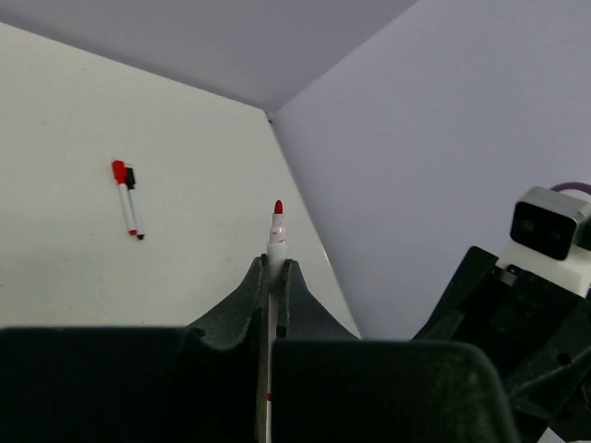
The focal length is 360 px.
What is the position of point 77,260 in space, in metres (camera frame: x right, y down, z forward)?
(-0.244, 0.041, 0.403)

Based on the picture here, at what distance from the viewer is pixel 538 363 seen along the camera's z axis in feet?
0.71

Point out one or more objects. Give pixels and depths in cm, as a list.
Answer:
- white pen (276, 231): 14.5 cm

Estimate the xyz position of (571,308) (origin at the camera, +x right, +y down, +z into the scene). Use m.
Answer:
(0.181, 0.055, 0.233)

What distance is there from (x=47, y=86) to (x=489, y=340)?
571 millimetres

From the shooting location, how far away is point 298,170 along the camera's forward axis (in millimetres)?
935

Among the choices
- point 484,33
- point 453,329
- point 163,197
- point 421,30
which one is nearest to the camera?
point 453,329

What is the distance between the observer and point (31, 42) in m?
0.47

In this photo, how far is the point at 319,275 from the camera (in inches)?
30.96

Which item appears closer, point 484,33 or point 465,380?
point 465,380

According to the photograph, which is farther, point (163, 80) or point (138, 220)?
point (163, 80)

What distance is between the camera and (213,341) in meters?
0.07

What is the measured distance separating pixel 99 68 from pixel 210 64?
0.21 metres

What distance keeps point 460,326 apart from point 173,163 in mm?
482

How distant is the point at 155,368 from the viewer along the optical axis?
0.03 metres

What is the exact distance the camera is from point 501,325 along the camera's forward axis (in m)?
0.26

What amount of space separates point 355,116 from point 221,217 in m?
0.42

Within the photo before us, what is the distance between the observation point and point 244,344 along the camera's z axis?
2.54 inches
